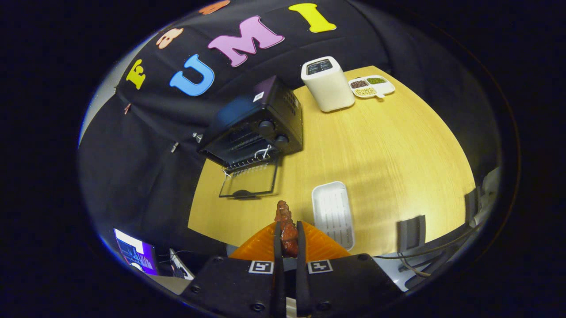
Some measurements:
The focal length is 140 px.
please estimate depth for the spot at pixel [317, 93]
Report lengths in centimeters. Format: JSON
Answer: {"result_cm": 36.1}
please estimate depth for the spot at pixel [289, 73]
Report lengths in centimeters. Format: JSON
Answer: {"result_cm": 64.6}
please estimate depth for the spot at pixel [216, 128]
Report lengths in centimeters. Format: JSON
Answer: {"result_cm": 40.8}
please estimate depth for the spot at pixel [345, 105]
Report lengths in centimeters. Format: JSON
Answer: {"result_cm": 37.8}
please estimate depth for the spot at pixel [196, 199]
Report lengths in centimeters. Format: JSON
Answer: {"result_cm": 68.8}
